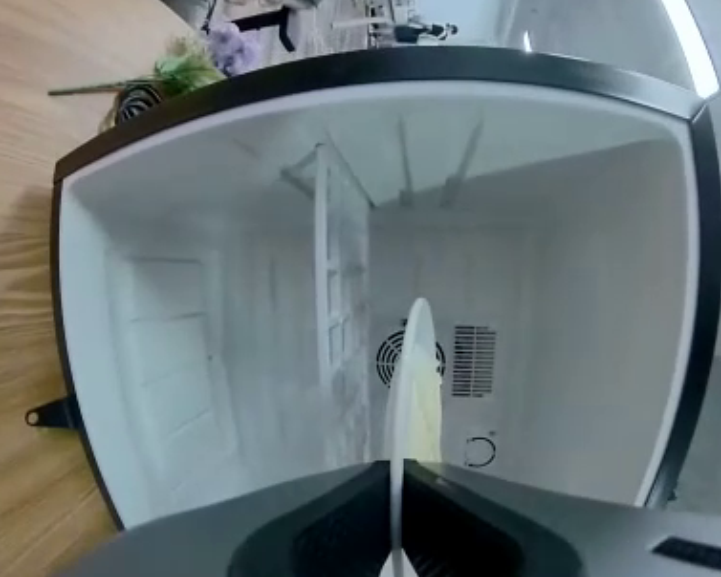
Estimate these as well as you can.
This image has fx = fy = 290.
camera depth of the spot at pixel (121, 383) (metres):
0.219
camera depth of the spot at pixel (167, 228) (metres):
0.268
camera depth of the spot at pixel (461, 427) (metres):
0.311
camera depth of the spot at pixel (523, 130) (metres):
0.131
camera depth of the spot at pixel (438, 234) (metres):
0.315
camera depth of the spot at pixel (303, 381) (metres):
0.345
